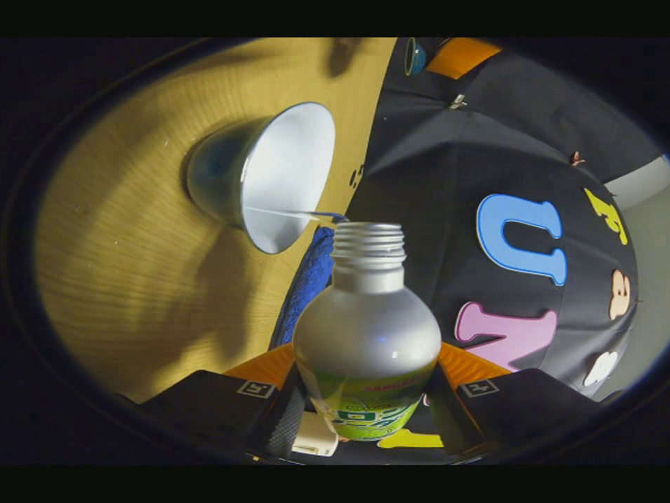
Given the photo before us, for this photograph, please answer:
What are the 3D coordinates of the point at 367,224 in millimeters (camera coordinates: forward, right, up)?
(86, 13, 13)

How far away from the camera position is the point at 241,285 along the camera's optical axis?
175 millimetres

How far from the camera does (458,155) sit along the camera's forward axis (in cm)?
47.1

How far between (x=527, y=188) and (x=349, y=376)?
69.6 cm

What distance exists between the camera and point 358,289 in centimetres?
8.6

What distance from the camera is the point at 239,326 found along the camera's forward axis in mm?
179

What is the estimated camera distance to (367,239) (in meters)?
0.084

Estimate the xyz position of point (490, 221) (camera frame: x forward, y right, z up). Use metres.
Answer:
(0.417, 0.385, 0.096)

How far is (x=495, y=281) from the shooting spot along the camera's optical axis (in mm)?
380

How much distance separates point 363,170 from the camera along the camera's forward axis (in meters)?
0.629

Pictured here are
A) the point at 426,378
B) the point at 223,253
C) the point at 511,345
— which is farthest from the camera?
the point at 511,345

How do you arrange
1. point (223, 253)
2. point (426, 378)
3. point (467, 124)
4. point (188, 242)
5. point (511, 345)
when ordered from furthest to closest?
point (467, 124) → point (511, 345) → point (223, 253) → point (188, 242) → point (426, 378)

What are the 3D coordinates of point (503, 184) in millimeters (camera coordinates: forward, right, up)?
(429, 475, 244)

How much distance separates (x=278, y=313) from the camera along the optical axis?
275 mm

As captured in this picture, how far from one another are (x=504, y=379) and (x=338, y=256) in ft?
0.334

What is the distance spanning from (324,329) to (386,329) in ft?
0.081

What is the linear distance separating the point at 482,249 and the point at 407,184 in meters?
0.297

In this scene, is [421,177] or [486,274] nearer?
[486,274]

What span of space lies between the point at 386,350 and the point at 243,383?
0.066m

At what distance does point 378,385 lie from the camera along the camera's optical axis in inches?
2.67

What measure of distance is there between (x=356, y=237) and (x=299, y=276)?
0.770 ft

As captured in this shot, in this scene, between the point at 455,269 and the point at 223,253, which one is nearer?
the point at 223,253
